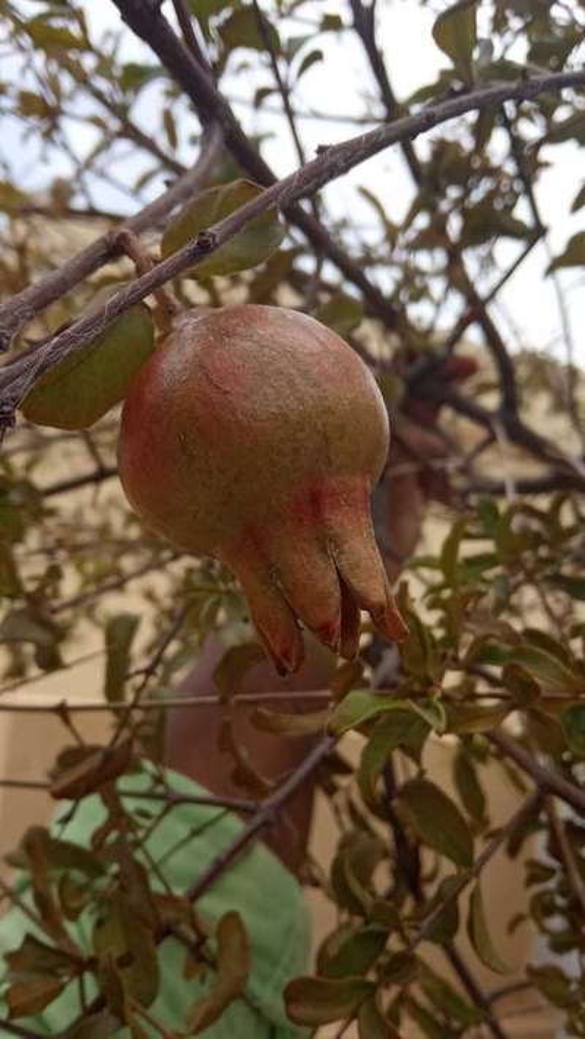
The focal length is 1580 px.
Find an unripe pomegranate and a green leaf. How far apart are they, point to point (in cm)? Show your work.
Unripe pomegranate: at (265, 469), depth ≈ 33.6 cm
Green leaf: at (92, 374), depth ≈ 34.9 cm
Offset in the image plane ≈ 4.4 cm
Depth offset = 34.9 − 33.6 = 1.3 cm
Straight-line distance = √(offset in the image plane² + depth offset²) = √(4.4² + 1.3²) = 4.6 cm
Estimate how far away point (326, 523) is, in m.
0.345
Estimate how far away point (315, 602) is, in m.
0.344
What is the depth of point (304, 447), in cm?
33.7
